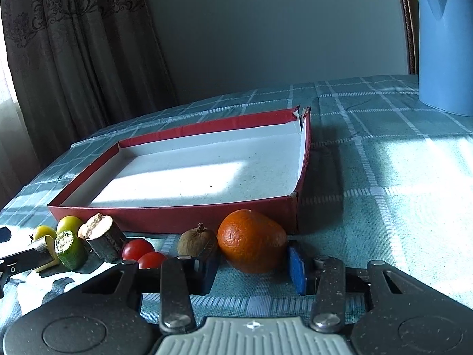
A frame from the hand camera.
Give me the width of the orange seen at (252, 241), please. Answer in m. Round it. 0.04 m
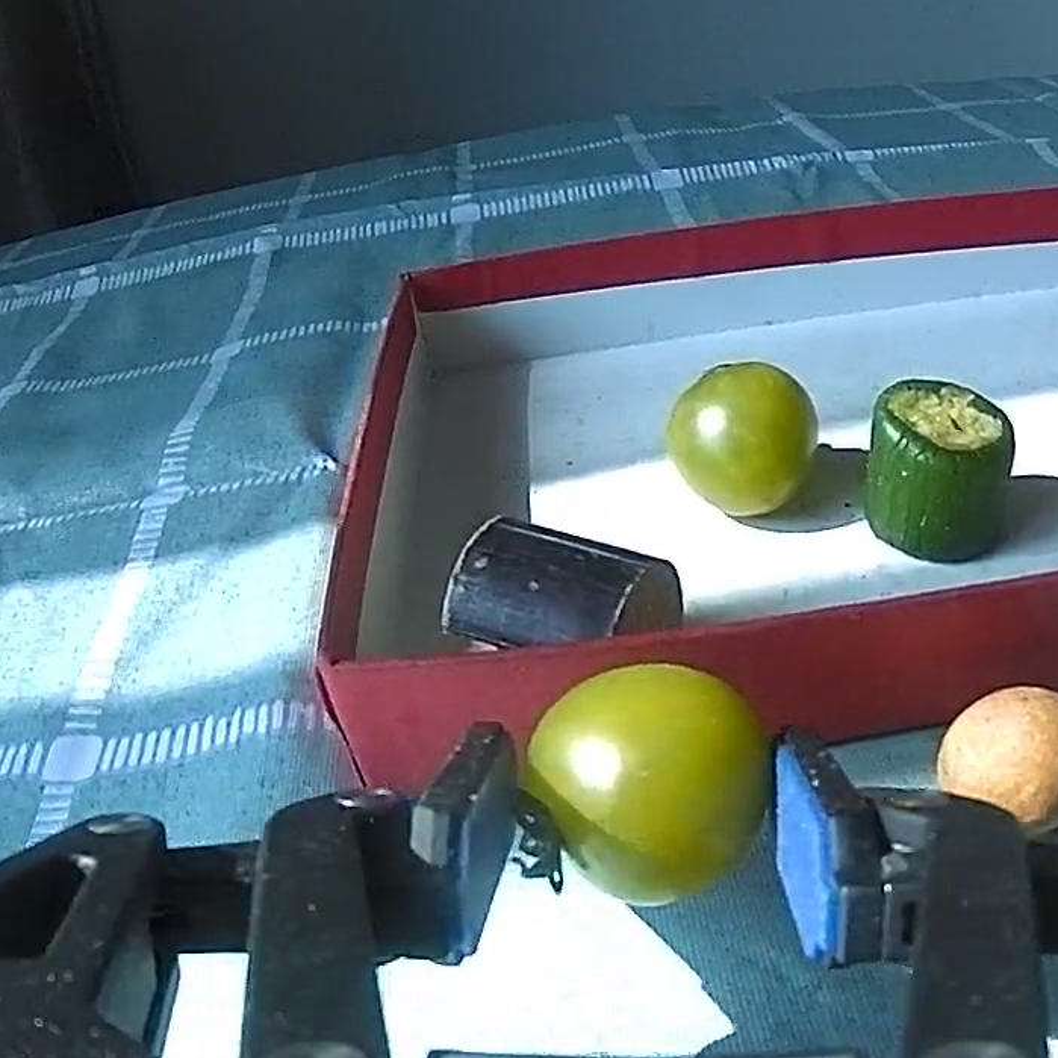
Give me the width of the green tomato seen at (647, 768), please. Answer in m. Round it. 0.03 m
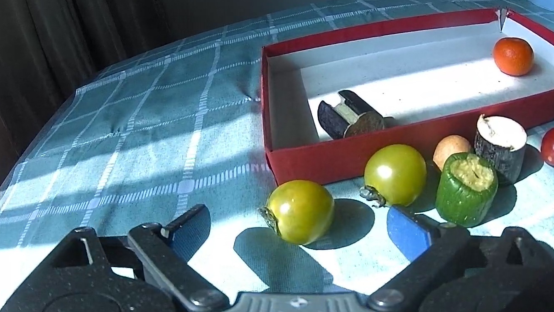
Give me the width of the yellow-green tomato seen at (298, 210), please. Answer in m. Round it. 0.03 m
